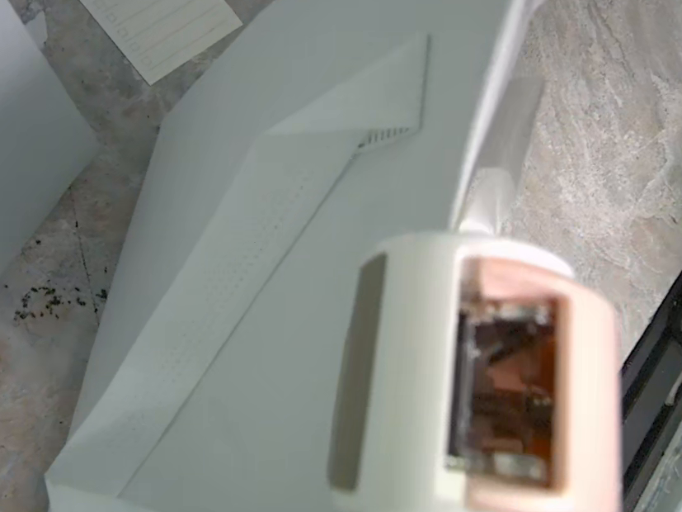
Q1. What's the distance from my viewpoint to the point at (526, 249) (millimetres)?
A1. I'd estimate 67 millimetres.

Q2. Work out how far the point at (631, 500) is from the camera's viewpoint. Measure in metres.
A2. 0.373 metres or so.

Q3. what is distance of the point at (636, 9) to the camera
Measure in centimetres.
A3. Looks like 44.7 centimetres.

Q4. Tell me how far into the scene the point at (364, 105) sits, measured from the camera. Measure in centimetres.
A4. The point at (364, 105) sits about 14.2 centimetres away.

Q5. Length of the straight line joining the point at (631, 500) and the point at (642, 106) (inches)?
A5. roughly 10.9 inches

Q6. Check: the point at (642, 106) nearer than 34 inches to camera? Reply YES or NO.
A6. YES

